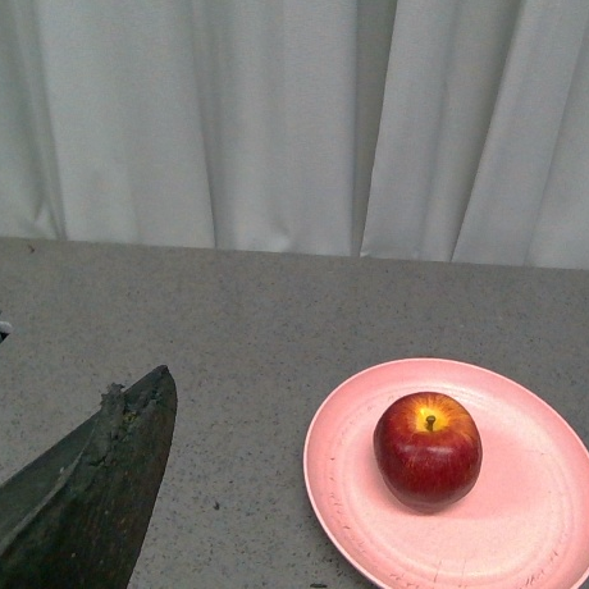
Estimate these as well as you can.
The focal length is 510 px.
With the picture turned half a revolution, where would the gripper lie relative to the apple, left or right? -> right
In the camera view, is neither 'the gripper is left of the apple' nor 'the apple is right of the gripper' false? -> yes
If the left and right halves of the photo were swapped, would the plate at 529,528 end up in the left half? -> yes
